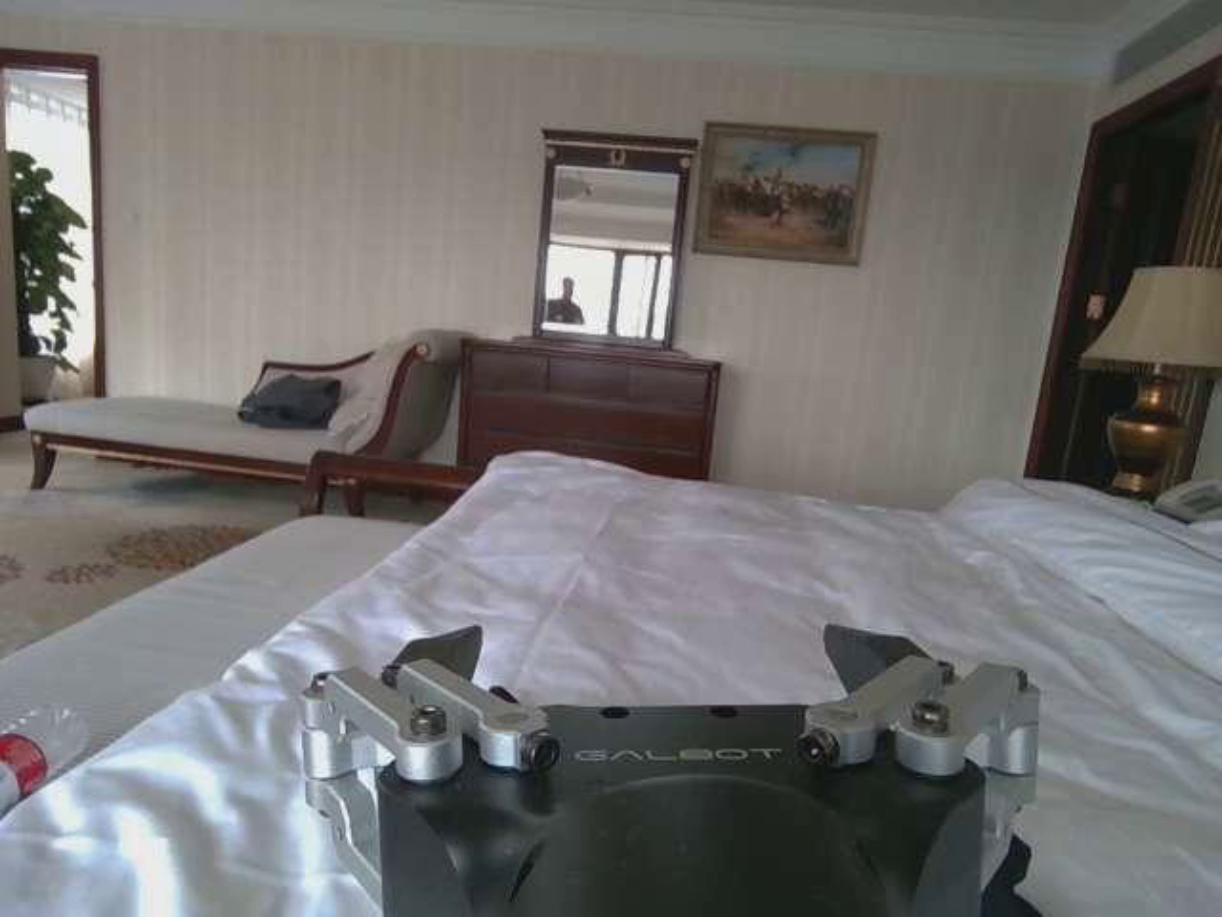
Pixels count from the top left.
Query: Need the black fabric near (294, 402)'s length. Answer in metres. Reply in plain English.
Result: I'd put the black fabric near (294, 402) at 0.44 meters.
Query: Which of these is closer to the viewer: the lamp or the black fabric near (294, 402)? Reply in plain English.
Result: Should be the lamp.
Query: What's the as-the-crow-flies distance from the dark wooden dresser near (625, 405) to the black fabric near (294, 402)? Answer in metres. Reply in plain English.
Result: Just about 1.50 meters.
